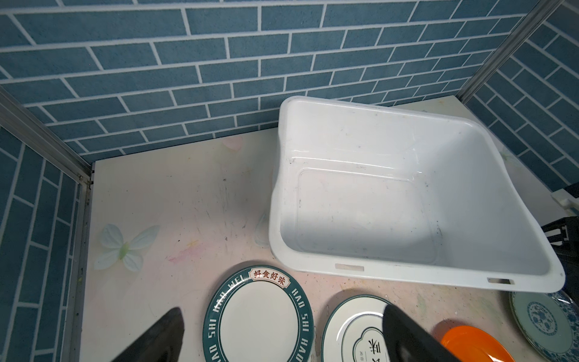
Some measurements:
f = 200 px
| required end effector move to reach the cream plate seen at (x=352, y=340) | right 0.127 meters, then down 0.273 meters, then forward 0.147 meters |
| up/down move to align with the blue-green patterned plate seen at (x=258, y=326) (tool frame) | down 0.247 meters |
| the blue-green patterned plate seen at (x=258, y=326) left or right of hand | left |
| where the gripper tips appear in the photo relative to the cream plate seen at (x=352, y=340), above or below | above |
